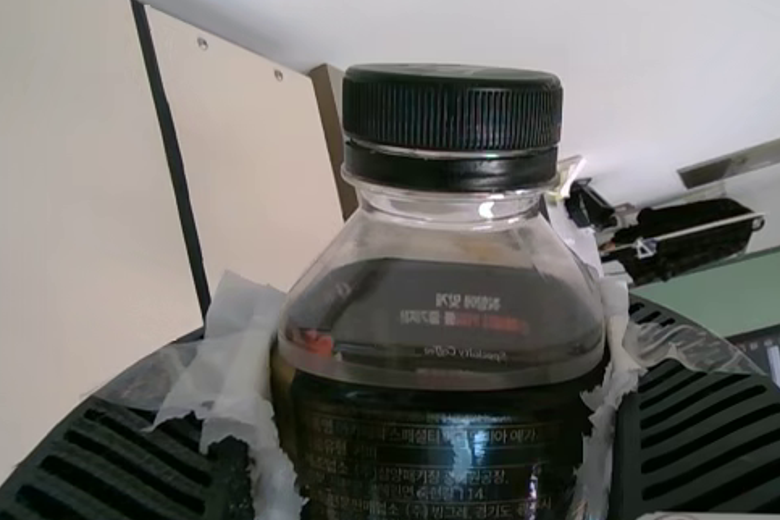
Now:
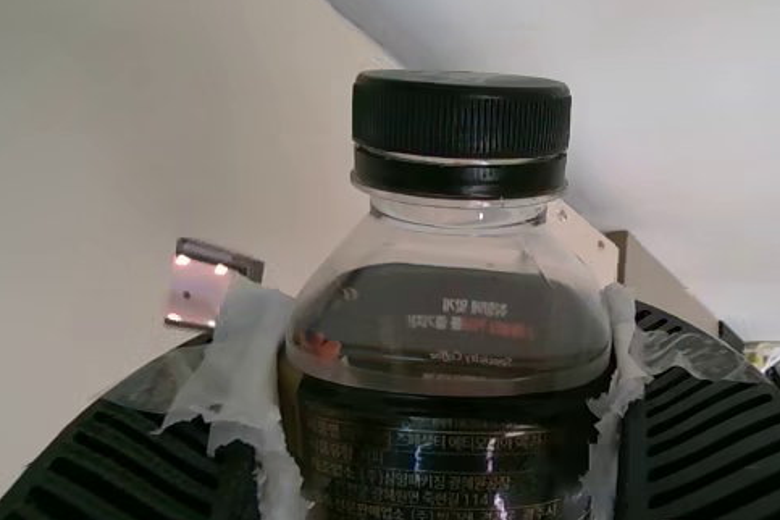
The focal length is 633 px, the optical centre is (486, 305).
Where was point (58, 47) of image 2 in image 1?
out of view
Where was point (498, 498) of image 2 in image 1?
moved
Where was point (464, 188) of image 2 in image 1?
moved
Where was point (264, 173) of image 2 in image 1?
out of view
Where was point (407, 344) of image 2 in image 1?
moved
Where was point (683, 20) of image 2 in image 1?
out of view
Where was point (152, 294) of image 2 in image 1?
out of view
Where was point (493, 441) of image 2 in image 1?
moved
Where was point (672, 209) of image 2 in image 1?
[334, 22]
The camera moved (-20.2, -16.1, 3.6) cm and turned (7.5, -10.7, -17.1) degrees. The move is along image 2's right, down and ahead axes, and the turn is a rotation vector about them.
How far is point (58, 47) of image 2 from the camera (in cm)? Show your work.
Match in image 1: out of view, so can't triangulate
Depth by eye ~ 30.0 cm
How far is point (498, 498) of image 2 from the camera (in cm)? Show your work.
Match in image 1: it moved, so can't triangulate
Depth by eye ~ 9.8 cm
